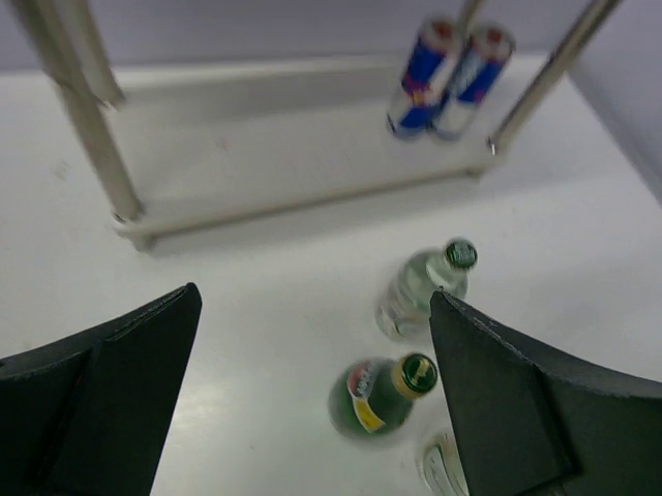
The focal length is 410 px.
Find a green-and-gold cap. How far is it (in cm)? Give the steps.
Location: (460, 253)
Opposite edges: (449, 242), (473, 266)
Apparent span = √((473 - 449)² + (266 - 242)²) = 34 px
Actual span ≈ 2.7 cm
Distance from the camera = focal length × actual span / apparent span = 410 × 2.7 / 34 = 32.6 cm
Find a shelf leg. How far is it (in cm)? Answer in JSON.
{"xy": [39, 20], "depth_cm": 22.4}
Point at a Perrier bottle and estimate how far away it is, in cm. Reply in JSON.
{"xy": [373, 395], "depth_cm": 29.9}
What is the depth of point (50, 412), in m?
0.071
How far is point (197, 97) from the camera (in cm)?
49.2
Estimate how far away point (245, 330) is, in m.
0.437
